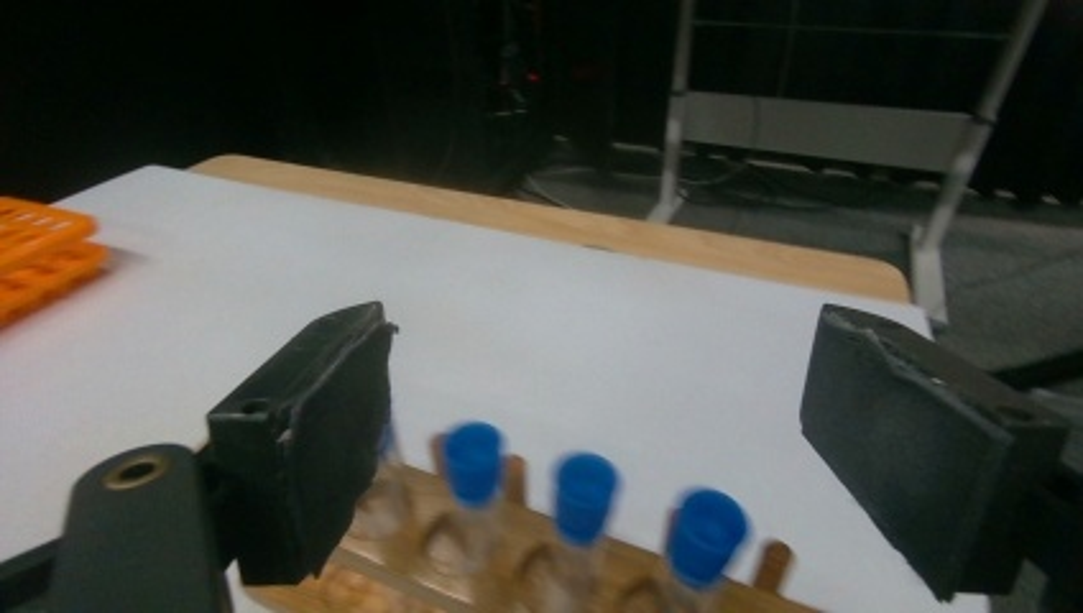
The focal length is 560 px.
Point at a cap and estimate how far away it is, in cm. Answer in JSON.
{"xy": [708, 527], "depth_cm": 12.2}
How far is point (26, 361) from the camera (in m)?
0.370
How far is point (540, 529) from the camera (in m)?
0.165
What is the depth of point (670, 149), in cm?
171.0
